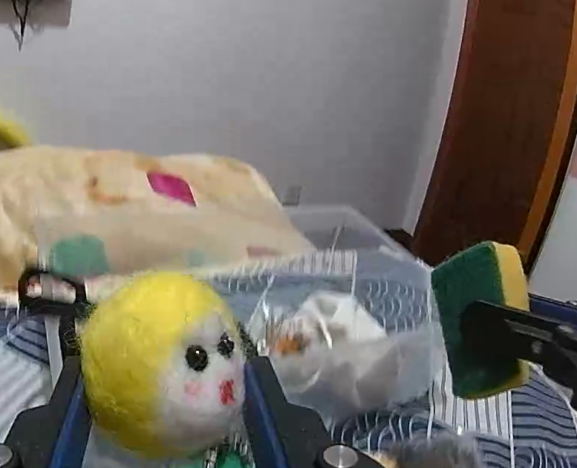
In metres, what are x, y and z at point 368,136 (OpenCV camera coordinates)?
(0.408, -0.476, 2.202)

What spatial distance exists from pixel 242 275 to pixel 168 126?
1345mm

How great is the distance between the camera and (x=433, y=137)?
243.1 centimetres

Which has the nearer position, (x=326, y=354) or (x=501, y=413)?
(x=326, y=354)

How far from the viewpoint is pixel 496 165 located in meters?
2.11

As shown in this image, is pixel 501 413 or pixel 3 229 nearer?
pixel 501 413

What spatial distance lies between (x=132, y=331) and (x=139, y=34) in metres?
1.55

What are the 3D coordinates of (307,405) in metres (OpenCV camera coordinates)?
(0.013, 0.092, 0.237)

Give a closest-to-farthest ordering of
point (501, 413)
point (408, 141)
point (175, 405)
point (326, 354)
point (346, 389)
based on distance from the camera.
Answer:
point (175, 405) < point (326, 354) < point (346, 389) < point (501, 413) < point (408, 141)

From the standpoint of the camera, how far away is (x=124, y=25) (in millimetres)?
1357

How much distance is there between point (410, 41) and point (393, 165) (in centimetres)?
65.8

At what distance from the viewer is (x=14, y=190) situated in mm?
624

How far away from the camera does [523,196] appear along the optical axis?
197.6 cm

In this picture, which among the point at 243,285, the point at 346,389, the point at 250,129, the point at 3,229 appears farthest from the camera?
the point at 250,129

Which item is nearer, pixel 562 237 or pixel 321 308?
pixel 321 308

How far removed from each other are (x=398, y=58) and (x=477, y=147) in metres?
0.60

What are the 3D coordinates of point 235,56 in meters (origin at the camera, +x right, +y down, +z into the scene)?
(-0.174, -0.673, 1.640)

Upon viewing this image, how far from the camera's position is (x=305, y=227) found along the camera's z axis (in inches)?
15.46

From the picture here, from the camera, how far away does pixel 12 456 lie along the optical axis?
62 millimetres

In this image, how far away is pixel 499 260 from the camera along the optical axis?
19.0cm

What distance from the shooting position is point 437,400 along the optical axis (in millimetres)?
306

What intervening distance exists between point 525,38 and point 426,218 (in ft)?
3.74

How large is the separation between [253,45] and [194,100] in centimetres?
32.4
